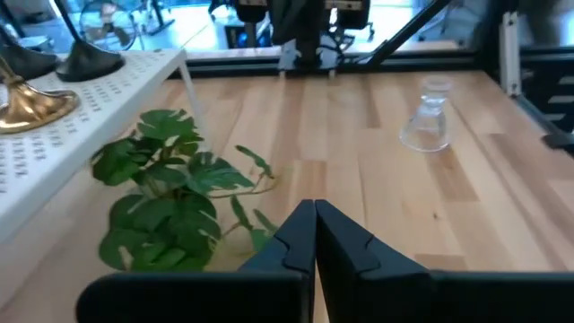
As seen in the photo, which lies farther from the camera: the point at (524,268) or the point at (117,204)? Answer: the point at (524,268)
In this picture, how far from the camera is the point at (406,124)? Answer: roughly 49.3 cm
what depth is the point at (176,115) at Answer: roughly 28.2 cm
Depth to the point at (517,301), please. Answer: roughly 3.6 cm
What distance is the point at (311,178) from the camera at? Answer: roughly 40.7 cm
Distance of the point at (120,164) from the lens? Answer: roughly 23.6 cm
Taking depth into account, what's the distance between the point at (120,164) and the point at (311,178)? Answer: roughly 24.1 cm
